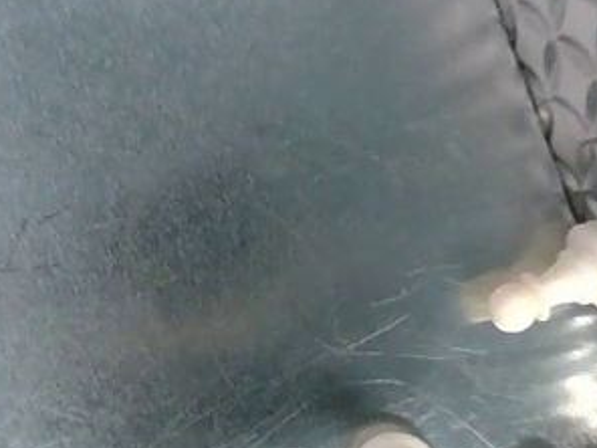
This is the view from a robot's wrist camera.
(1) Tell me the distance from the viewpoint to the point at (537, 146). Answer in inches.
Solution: ~5.6 inches
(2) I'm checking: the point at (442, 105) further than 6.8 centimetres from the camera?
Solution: Yes
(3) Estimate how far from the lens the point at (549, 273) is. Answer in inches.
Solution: ~5.1 inches
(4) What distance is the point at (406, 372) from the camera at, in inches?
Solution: ~5.4 inches
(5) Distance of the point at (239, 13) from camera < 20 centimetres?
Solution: Yes
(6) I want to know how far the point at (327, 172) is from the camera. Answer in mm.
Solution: ~136 millimetres
